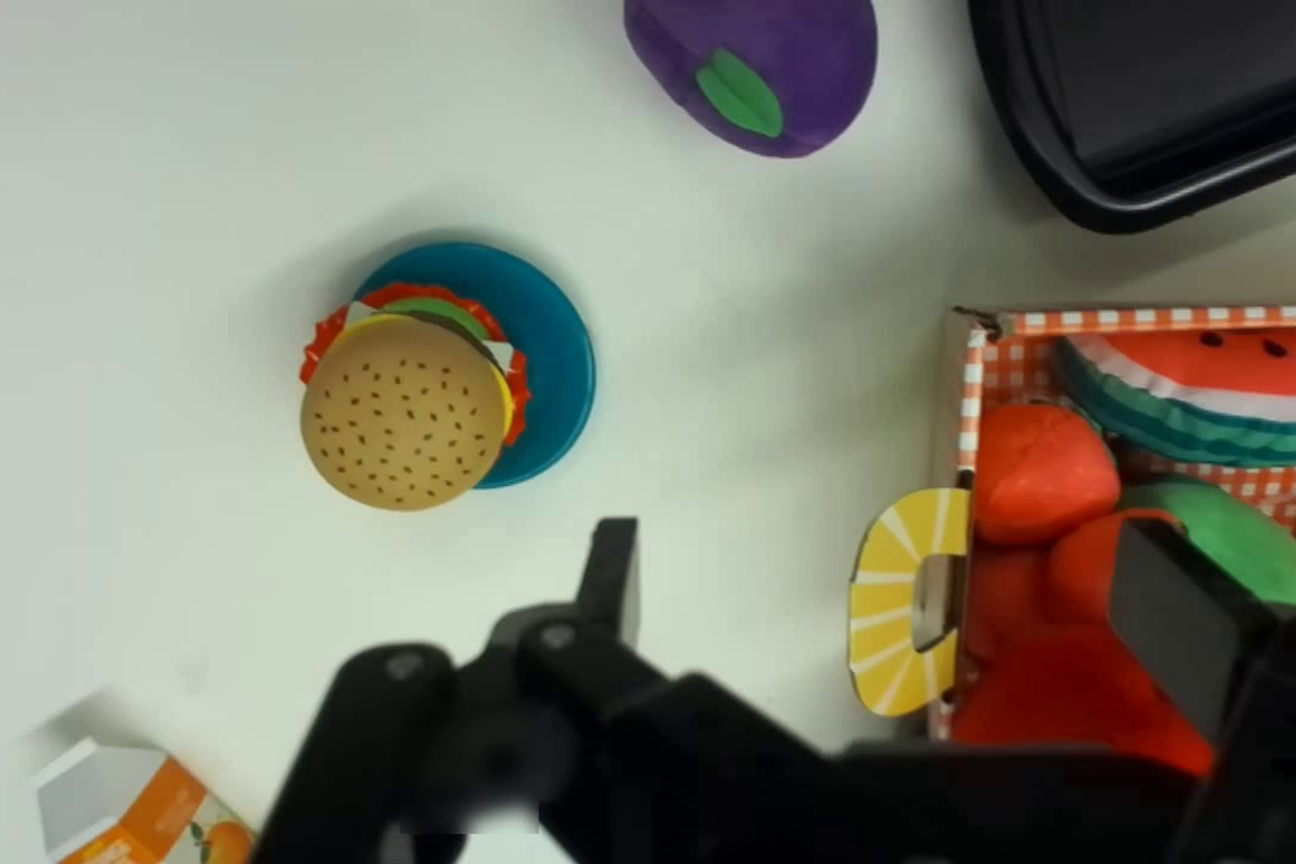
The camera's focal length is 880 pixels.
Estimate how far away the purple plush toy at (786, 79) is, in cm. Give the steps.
Physical size: about 6.8 cm
Opposite edges: (657, 79), (873, 79)
Size in the image = 873 - 657 = 216 px
Depth = focal length * physical size / size in the image = 880 * 6.8 / 216 = 27.7 cm
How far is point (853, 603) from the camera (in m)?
0.268
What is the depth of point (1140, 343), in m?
0.322
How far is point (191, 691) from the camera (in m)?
0.409
